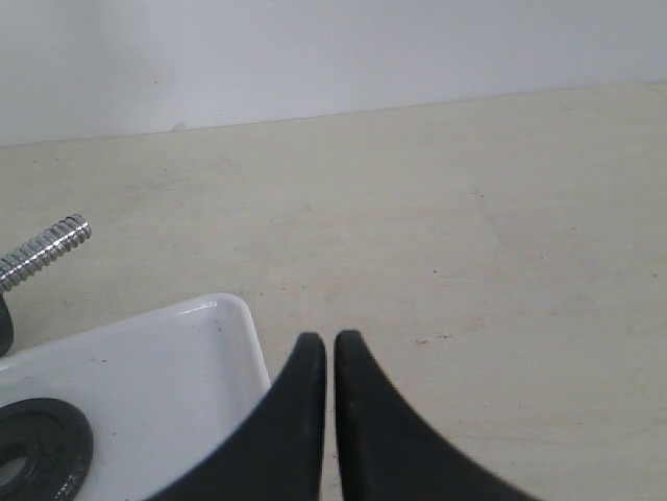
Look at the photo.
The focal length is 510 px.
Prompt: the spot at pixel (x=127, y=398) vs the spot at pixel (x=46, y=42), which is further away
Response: The spot at pixel (x=46, y=42).

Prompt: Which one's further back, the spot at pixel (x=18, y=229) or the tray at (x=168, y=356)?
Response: The spot at pixel (x=18, y=229).

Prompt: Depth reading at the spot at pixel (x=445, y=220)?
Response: 0.464 metres.

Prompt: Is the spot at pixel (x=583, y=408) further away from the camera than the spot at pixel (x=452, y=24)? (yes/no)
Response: No.

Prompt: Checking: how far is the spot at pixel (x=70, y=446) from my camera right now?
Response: 0.299 metres.

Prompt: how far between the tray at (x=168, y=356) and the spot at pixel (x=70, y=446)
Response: 0.081 metres.

